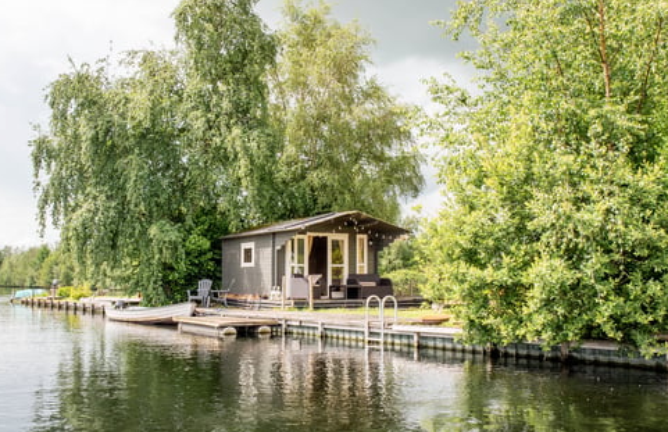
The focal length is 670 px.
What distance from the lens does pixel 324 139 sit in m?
36.2

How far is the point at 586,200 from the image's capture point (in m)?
15.3

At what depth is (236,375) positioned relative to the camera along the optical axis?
15404 mm

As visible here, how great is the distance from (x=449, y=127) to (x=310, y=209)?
54.9ft

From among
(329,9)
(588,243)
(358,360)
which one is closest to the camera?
(588,243)

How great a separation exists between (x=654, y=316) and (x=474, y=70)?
8809 millimetres

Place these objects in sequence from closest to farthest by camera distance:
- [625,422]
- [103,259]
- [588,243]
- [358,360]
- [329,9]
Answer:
[625,422] < [588,243] < [358,360] < [103,259] < [329,9]

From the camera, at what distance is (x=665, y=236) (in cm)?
1413

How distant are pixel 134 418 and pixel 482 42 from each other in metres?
14.2

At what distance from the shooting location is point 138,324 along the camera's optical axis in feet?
105

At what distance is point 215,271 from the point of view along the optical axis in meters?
33.7

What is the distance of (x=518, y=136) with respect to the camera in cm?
1642

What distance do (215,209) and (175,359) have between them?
16.2m

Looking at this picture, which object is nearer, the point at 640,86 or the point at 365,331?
the point at 640,86

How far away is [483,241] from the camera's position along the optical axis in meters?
16.1

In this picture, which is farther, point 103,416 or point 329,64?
point 329,64

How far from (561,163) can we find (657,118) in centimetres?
305

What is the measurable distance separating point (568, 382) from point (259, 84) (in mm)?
23040

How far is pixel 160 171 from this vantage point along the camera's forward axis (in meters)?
32.0

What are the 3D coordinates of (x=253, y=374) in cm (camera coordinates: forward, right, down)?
(1557, -189, 370)

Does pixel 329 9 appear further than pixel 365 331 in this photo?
Yes

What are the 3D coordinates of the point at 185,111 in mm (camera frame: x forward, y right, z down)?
(31701, -7106, -4968)

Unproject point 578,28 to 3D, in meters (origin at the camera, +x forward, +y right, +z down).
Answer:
(16.59, 5.81, -4.48)
